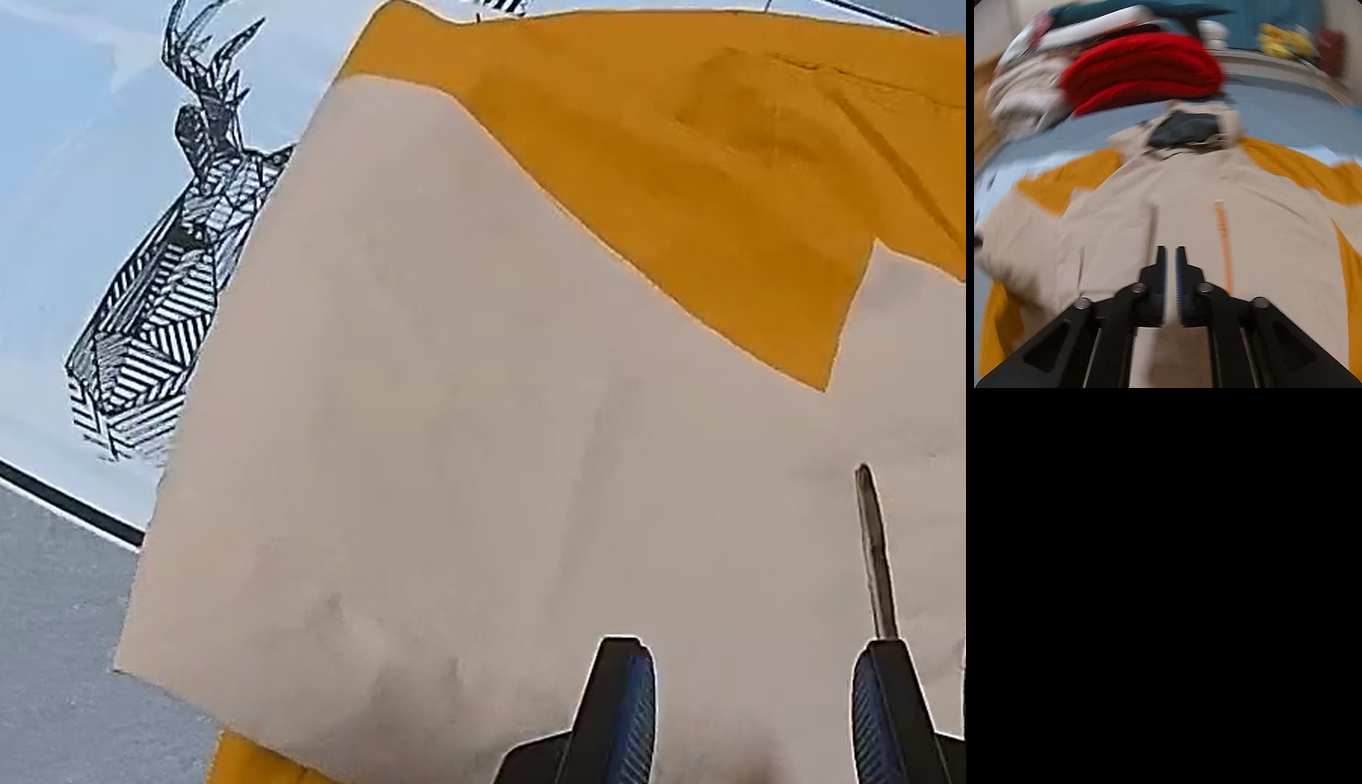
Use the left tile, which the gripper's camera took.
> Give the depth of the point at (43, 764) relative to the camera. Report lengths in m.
around 0.207 m
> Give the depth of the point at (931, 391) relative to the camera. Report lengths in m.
around 0.218 m
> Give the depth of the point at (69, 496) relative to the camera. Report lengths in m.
around 0.241 m
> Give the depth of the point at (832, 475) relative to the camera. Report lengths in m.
around 0.212 m
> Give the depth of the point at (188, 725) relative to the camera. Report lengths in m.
around 0.211 m
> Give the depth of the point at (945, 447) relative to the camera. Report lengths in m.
around 0.213 m
